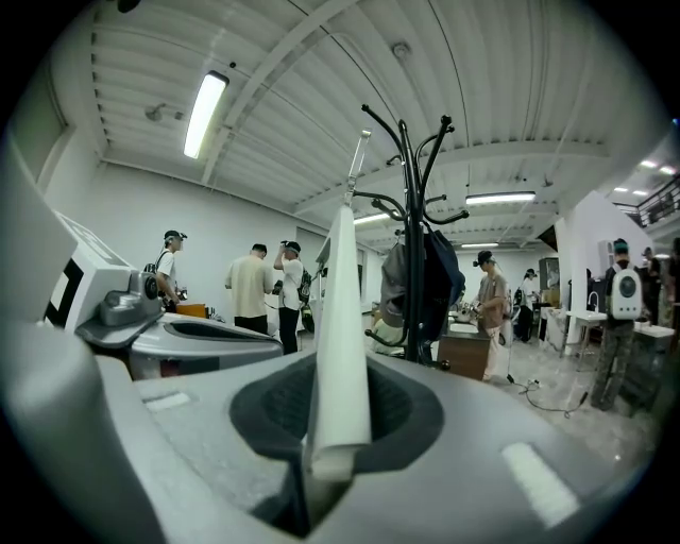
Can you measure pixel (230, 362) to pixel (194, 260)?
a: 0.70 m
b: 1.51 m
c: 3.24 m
c
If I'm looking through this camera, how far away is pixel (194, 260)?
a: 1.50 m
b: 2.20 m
b
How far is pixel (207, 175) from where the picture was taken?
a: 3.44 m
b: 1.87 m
b
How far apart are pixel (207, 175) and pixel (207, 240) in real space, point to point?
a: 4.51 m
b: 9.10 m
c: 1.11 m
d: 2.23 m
c
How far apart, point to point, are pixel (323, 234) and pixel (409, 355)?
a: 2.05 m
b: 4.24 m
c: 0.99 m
b
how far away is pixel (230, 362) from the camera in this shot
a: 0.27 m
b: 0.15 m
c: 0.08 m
c
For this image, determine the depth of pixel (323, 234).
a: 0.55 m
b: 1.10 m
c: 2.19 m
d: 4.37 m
d
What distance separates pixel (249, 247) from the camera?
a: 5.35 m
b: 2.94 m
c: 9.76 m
b
